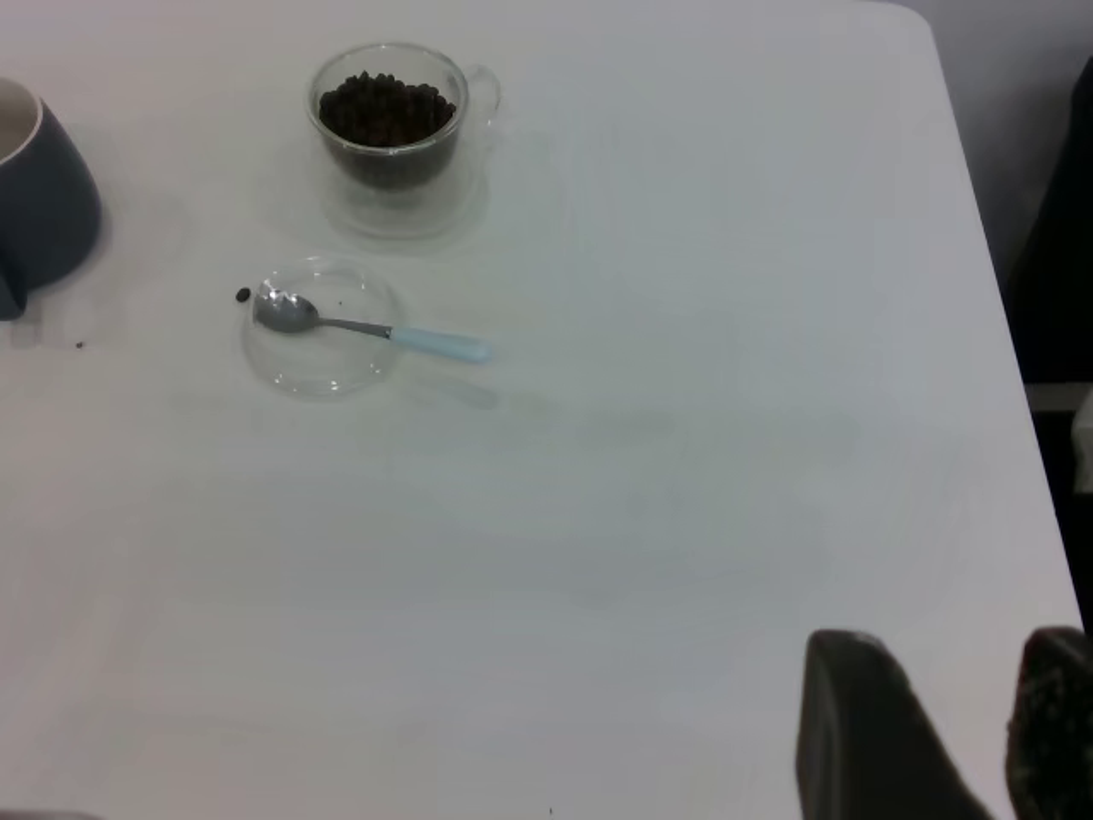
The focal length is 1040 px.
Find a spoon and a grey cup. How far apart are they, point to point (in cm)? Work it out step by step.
Spoon: at (282, 311), depth: about 56.3 cm
Grey cup: at (52, 212), depth: about 54.4 cm
Difference in the image plane: about 12.4 cm
Depth difference = 56.3 - 54.4 = 1.9 cm
Straight-line distance = sqrt(difference in the image plane^2 + depth difference^2) = sqrt(12.4^2 + 1.9^2) = 12.5 cm
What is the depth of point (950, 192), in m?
0.643
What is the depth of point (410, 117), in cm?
58.0
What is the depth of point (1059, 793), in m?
0.119
